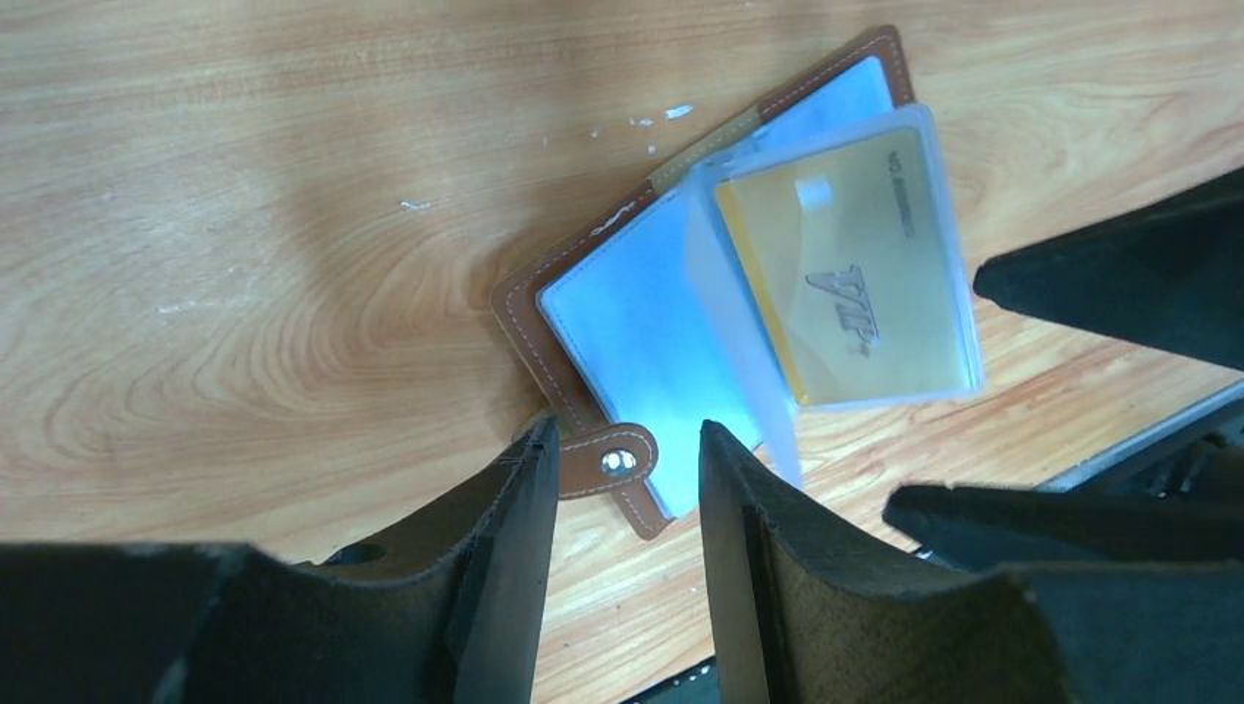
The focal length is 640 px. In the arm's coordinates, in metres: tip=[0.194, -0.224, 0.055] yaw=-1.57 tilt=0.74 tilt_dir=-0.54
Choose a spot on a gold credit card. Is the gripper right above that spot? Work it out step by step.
Gold credit card: at (866, 266)
Spot straight below the gripper: (577, 390)
Offset right in the image ≈ 0.078 m
Offset up in the image ≈ 0.035 m
Image right, in the arm's axes = (cos(yaw), sin(yaw)) = (cos(-1.57), sin(-1.57)) = (0.001, -1.000)
Image up, in the arm's axes = (-sin(yaw), cos(yaw)) = (1.000, 0.001)
Move = offset right × image right + offset up × image up = 0.078 × (0.001, -1.000) + 0.035 × (1.000, 0.001) = (0.035, -0.078) m
New position = tip + move = (0.194, -0.224) + (0.035, -0.078) = (0.229, -0.302) m
Distance to move = √(0.035² + (-0.078)²) = 0.085 m
Lined up (within 0.02 m)? 0.085 ≥ 0.02, so no
